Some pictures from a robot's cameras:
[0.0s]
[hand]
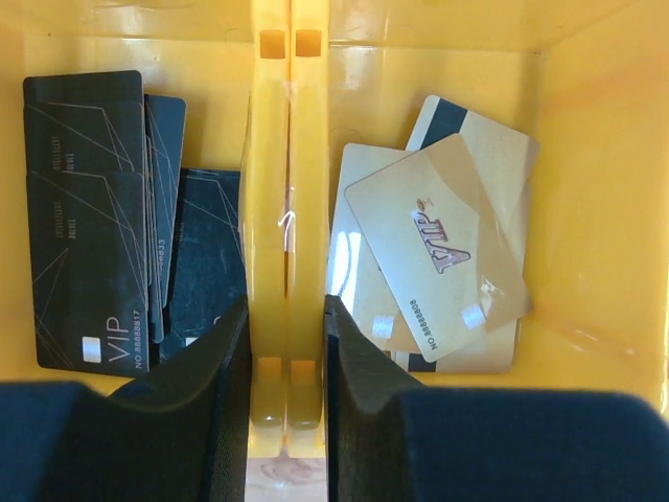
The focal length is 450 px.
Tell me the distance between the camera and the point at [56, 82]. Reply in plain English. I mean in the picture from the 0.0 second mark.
Seen from the camera, the point at [56, 82] lies at a depth of 17.4 centimeters.
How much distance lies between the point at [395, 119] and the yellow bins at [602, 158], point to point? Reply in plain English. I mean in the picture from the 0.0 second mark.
The vector from the point at [395, 119] to the yellow bins at [602, 158] has a length of 8.2 centimeters.
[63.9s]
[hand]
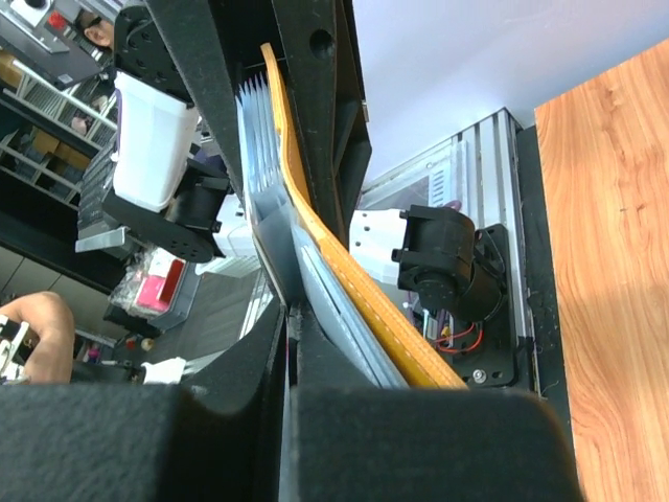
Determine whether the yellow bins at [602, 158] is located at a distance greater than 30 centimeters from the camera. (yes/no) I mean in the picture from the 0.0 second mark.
no
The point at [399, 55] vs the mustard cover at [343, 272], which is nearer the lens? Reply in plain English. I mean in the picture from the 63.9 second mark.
In the depth comparison of the point at [399, 55] and the mustard cover at [343, 272], the closer one is the mustard cover at [343, 272].
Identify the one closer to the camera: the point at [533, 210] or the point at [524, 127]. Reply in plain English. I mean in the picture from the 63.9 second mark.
Of the point at [533, 210] and the point at [524, 127], the shallower in depth is the point at [533, 210].
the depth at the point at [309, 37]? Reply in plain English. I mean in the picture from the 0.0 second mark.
As far as I can tell, the point at [309, 37] is 11.5 centimeters from the camera.
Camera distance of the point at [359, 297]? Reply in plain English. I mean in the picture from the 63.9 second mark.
The z-distance from the camera to the point at [359, 297] is 9.3 centimeters.
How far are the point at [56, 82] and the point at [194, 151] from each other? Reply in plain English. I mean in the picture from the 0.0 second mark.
A string stretched from the point at [56, 82] to the point at [194, 151] would measure 6.0 centimeters.
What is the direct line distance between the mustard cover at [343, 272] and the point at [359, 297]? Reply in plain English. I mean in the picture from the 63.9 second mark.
The mustard cover at [343, 272] and the point at [359, 297] sit about 0.7 centimeters from each other.
